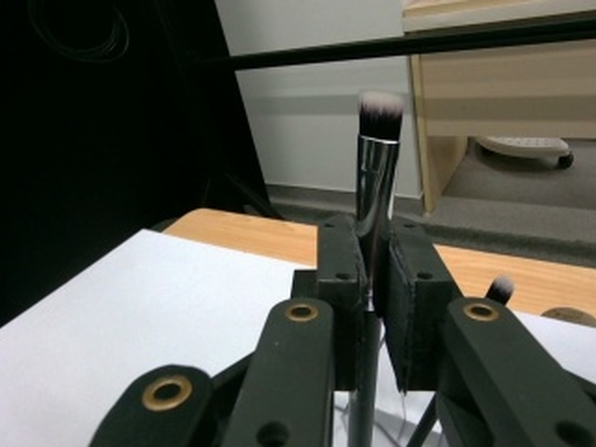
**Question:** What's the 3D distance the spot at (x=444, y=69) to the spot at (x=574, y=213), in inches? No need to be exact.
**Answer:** 27 inches

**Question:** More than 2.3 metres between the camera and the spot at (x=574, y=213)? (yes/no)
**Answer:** no

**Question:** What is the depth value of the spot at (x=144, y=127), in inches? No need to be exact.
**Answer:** 58 inches

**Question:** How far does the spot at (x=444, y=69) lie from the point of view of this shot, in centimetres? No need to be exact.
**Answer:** 124 centimetres

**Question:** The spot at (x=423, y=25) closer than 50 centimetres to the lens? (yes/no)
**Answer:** no

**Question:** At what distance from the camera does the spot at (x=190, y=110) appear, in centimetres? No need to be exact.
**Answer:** 148 centimetres

